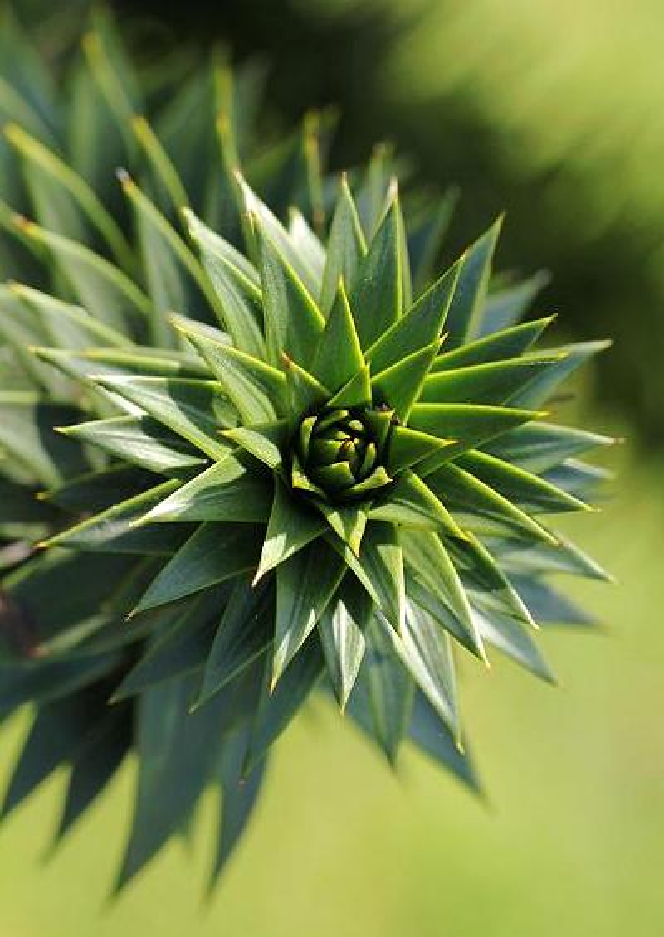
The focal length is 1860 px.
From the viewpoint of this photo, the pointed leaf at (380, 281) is 13.4 in away.
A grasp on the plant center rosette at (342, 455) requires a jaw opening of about 0.8 in.
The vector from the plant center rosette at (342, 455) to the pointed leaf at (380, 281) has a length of 1.3 in.
